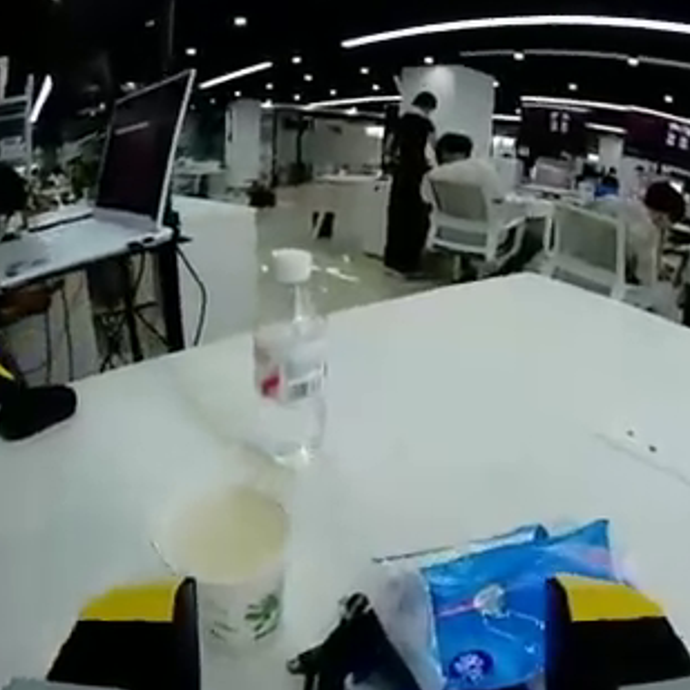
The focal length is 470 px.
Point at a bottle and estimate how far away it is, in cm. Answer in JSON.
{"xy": [293, 327], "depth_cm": 35.3}
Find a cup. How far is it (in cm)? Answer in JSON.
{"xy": [222, 539], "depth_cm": 21.5}
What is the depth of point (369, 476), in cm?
39.5
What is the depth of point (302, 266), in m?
0.345
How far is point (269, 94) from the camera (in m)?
5.355
